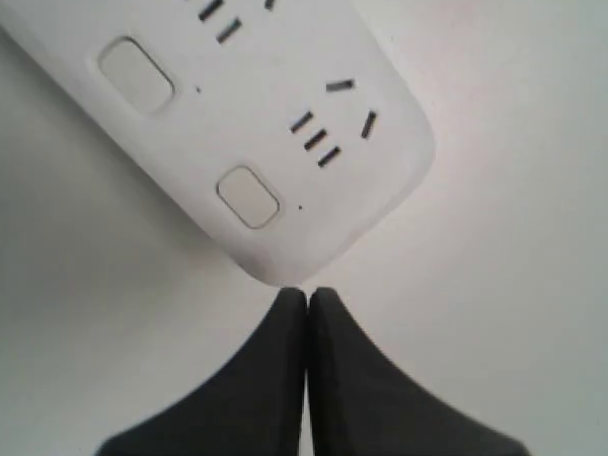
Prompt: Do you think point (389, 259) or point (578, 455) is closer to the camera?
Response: Between point (389, 259) and point (578, 455), the one that comes first in depth is point (389, 259).

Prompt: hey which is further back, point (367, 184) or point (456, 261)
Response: Seen from the camera, of point (367, 184) and point (456, 261) the further one is point (456, 261).

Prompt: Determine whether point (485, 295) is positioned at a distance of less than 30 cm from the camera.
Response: Yes.

